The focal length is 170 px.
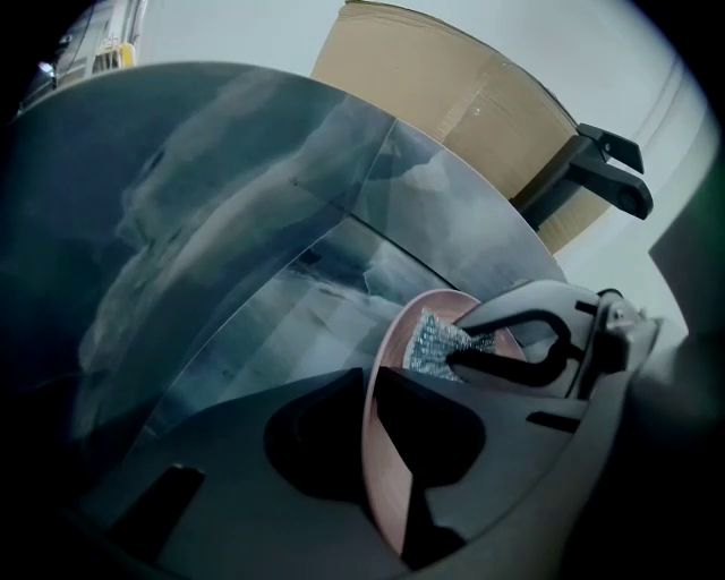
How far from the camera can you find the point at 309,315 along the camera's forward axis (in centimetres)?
12.1

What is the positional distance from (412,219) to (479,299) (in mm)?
153

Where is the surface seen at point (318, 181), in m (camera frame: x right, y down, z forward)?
(-0.029, -0.068, 0.099)

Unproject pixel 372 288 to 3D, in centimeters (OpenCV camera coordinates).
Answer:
(0.8, 0.1, 16.3)

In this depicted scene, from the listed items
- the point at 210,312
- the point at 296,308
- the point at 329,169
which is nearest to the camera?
the point at 210,312

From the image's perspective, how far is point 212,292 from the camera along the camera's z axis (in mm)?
67

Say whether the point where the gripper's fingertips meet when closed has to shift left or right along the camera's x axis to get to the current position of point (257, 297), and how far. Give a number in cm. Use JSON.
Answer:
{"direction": "left", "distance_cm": 8.3}

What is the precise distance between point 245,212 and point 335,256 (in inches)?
4.23

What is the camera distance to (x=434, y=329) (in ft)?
0.372

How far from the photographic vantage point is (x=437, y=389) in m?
0.062

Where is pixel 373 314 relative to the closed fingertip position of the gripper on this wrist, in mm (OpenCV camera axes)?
(0, -30, 36)

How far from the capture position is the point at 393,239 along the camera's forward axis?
21.8 cm

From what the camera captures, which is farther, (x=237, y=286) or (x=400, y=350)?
(x=400, y=350)

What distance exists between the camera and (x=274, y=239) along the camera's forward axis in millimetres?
96

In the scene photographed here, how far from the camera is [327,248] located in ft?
0.547

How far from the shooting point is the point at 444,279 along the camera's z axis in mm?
227

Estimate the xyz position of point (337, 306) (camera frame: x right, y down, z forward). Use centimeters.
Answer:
(-2.1, 1.5, 13.5)

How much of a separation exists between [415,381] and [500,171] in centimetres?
32.7

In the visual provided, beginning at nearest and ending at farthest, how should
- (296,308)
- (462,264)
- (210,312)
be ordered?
(210,312) < (296,308) < (462,264)

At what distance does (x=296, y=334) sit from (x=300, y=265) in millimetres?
61

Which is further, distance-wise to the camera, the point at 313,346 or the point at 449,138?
the point at 449,138

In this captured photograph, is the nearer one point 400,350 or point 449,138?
point 400,350

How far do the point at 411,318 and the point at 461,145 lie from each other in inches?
11.11

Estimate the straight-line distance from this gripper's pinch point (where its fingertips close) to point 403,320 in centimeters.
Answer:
4.1

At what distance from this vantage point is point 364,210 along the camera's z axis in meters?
0.205

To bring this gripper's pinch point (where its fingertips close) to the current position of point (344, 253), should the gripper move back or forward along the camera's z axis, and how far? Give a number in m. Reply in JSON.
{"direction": "forward", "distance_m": 0.064}

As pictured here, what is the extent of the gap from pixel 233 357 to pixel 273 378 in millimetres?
27
